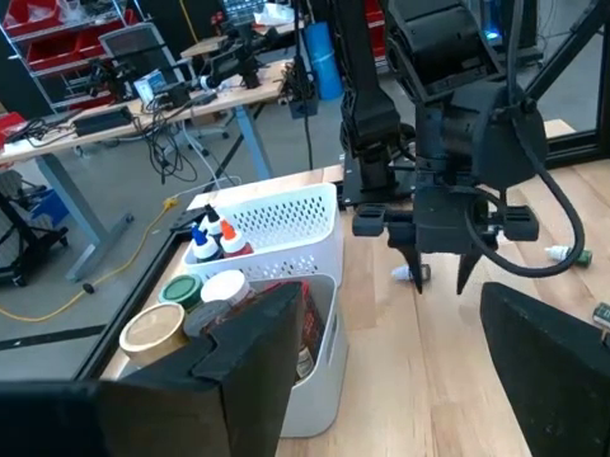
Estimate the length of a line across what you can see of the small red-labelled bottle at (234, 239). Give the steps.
Physical size ≈ 4.3 cm
Opposite edges: (229, 223), (240, 256)
Size in pixels = √((240 − 229)² + (256 − 223)²) = 35 px
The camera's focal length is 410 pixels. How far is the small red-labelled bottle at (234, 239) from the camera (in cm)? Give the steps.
Depth = focal length × physical size ÷ size in pixels = 410 × 4.3 ÷ 35 = 50.4 cm
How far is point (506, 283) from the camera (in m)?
0.472
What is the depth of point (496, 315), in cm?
9.7
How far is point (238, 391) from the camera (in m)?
0.065
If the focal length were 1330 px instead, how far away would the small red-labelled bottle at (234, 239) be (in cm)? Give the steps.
Depth = focal length × physical size ÷ size in pixels = 1330 × 4.3 ÷ 35 = 163.4 cm
